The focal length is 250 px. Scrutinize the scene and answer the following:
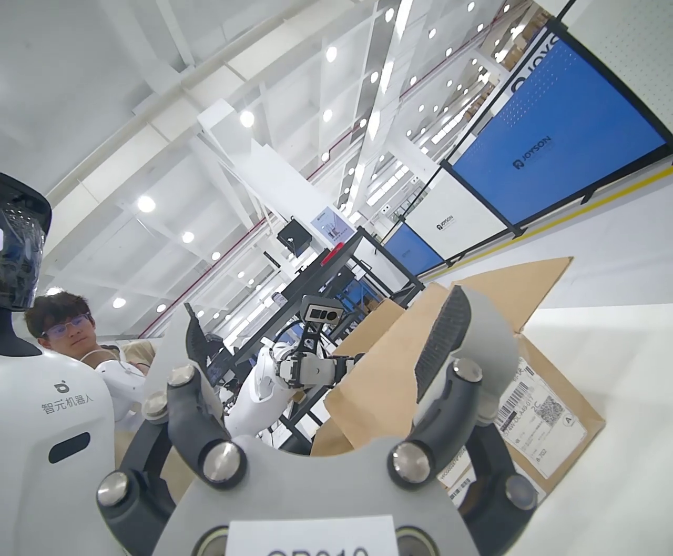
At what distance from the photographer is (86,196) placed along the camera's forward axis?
3.572 metres

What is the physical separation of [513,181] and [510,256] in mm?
753

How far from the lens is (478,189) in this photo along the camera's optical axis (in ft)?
9.315

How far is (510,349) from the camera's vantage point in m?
0.076

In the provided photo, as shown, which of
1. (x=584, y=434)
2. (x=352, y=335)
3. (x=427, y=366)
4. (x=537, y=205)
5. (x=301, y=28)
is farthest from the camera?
(x=301, y=28)

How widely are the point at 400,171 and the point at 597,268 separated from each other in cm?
515.6

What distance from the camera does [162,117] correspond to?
12.124 feet

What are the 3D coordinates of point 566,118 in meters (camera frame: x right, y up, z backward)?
(1.777, 1.186, -1.727)

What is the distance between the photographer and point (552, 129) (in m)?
1.856

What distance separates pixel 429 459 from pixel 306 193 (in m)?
4.316

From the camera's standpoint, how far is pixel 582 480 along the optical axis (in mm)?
250

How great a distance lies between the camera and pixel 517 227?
8.995 feet

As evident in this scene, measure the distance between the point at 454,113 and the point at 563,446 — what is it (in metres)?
7.389

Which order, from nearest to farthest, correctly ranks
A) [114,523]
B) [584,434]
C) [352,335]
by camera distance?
[114,523] → [584,434] → [352,335]

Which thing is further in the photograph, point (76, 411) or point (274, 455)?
point (76, 411)

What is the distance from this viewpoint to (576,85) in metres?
1.529

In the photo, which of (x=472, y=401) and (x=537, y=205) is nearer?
(x=472, y=401)

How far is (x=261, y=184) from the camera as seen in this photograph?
4249 millimetres

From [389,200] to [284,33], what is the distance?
3.680m

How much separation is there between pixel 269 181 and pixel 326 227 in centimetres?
128.9

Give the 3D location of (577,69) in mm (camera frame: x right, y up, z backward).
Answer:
(1651, 1377, -1460)

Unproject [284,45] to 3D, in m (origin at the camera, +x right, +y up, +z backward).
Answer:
(-0.681, 3.479, -3.616)

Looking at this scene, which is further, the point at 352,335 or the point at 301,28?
the point at 301,28
